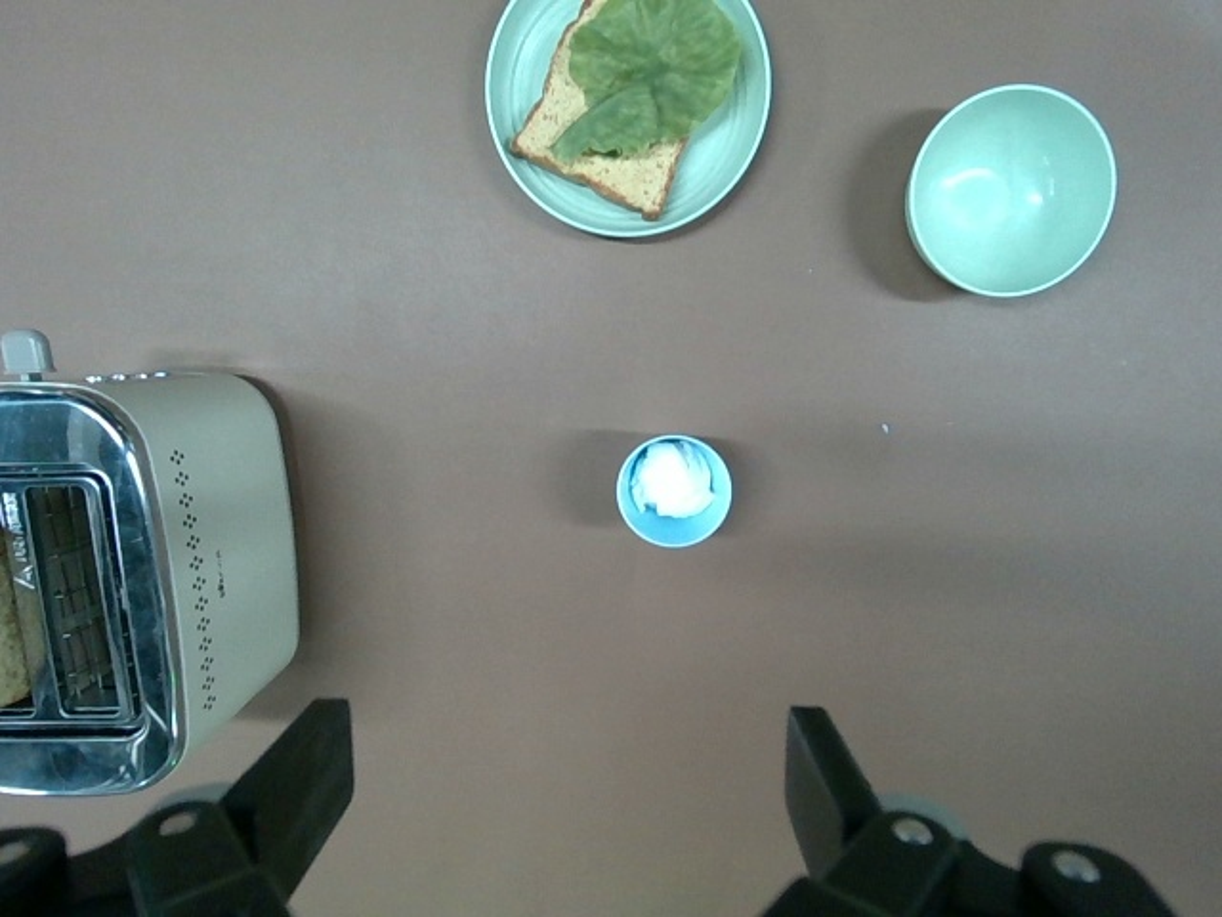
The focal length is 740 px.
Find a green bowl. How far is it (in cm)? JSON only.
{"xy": [1012, 186], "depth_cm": 52.2}
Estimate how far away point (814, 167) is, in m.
0.538
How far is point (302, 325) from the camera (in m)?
0.567
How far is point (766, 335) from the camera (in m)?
0.559
